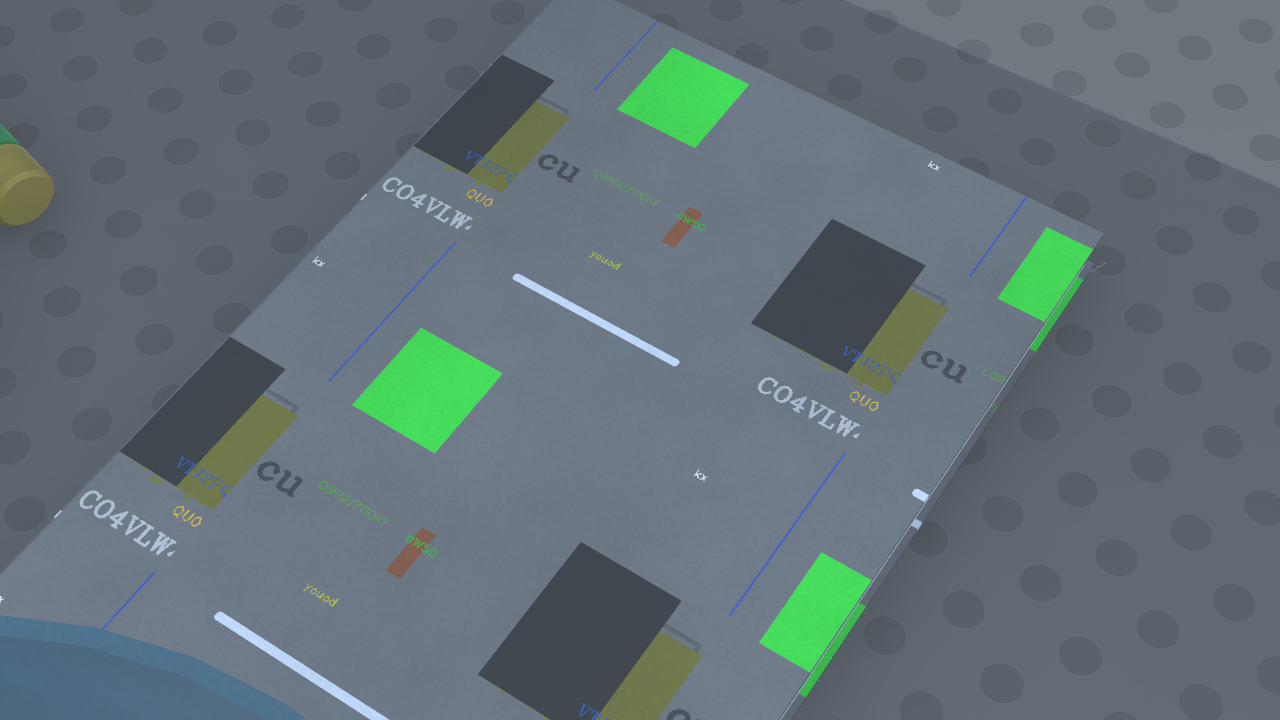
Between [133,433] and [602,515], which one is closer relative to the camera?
[602,515]

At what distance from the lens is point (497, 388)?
1.278 ft

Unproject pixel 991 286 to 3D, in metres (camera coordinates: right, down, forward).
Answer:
(0.073, -0.015, 0.405)

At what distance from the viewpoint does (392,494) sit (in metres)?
0.375

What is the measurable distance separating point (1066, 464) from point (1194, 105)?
0.349 feet

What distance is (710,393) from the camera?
389 millimetres

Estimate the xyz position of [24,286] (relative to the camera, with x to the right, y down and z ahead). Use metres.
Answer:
(-0.132, -0.016, 0.418)

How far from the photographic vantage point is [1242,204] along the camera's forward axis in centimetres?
43.3

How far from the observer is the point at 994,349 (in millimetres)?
396

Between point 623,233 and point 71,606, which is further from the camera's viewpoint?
point 623,233

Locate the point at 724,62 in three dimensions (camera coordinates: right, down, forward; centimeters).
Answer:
(1.9, -6.7, 44.1)

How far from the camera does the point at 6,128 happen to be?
0.444 metres

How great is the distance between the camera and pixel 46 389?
1.321ft

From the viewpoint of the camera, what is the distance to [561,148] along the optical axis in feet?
1.398

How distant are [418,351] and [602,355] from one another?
0.037 meters

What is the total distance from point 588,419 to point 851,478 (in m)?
0.053

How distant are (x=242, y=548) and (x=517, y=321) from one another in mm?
73

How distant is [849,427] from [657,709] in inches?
2.82

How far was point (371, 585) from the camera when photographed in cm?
36.4

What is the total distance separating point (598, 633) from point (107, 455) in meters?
0.111

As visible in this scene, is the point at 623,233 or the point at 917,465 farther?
the point at 623,233
